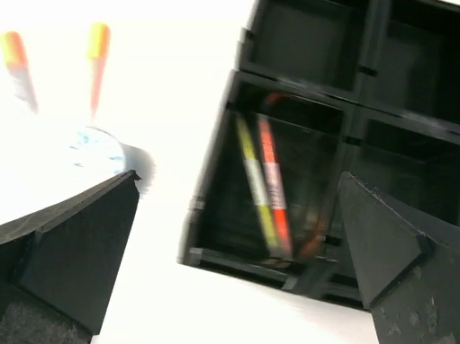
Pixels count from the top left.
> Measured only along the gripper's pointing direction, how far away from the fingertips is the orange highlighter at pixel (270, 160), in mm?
141 millimetres
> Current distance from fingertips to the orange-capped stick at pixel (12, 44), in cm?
35.9 centimetres
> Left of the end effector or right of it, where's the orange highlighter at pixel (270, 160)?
Right
